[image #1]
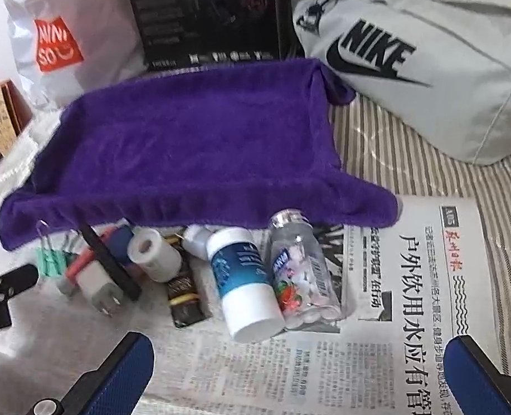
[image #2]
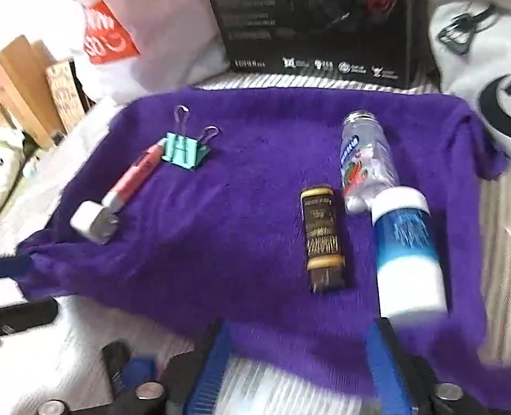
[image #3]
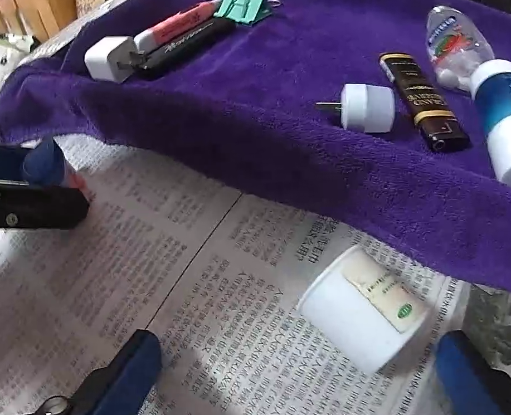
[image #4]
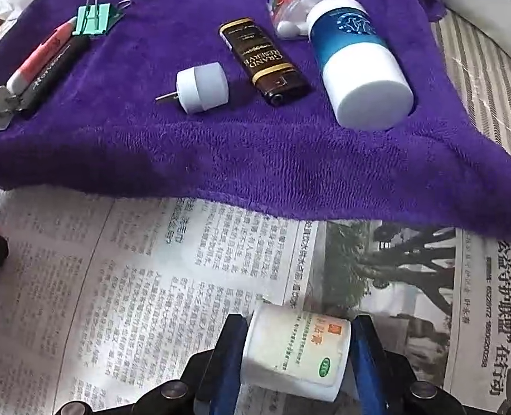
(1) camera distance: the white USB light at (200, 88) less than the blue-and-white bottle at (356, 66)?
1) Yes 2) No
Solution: 2
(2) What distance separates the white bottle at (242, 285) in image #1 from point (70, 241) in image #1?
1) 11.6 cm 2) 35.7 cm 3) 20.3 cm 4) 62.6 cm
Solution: 3
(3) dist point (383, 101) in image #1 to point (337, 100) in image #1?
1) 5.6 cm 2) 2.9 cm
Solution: 1
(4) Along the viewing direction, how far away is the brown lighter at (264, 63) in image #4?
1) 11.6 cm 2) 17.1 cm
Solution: 2
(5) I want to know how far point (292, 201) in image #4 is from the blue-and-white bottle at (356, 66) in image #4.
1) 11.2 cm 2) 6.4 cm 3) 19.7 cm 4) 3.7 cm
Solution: 2
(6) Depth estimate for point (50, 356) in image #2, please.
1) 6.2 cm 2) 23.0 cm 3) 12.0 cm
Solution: 2
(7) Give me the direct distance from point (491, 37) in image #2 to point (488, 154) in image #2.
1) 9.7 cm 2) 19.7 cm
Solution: 1
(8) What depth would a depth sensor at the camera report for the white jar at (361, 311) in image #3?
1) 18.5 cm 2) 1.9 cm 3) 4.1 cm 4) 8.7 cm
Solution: 4
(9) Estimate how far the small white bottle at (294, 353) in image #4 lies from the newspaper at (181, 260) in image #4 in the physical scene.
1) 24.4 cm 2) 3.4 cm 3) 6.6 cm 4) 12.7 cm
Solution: 3
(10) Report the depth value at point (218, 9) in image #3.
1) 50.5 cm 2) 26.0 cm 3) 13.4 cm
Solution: 2
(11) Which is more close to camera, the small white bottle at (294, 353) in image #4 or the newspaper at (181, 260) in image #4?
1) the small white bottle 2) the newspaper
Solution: 1
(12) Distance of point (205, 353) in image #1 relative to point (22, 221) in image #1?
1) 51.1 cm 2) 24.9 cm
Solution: 2
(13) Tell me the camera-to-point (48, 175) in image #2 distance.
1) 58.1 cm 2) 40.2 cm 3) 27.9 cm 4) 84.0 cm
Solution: 2
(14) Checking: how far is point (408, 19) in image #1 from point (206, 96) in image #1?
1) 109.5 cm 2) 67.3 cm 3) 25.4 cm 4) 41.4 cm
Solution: 3
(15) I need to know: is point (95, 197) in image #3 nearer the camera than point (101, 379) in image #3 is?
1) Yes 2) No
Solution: 2
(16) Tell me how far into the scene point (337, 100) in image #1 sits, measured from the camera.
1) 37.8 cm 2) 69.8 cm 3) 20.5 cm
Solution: 1
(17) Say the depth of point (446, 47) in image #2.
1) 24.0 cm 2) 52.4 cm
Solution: 1
